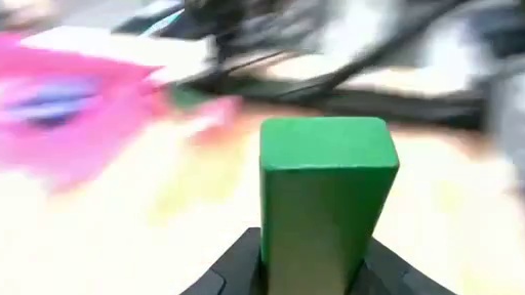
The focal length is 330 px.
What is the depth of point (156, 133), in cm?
42.4
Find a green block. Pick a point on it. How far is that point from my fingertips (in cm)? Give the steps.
Where the fingertips would meet: pixel (299, 245), depth ≈ 11.0 cm
Green block: pixel (329, 160), depth ≈ 5.7 cm
Ahead = object depth − fingertip depth = 5.7 − 11.0 = -5.3 cm
Right of the fingertips ≈ 0.0 cm
Down from the fingertips ≈ -2.4 cm
Distance = √(ahead² + right² + down²) = √((-5.3)² + 0.0² + (-2.4)²) = 5.8 cm
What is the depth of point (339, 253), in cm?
7.6
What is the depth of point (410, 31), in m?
0.364
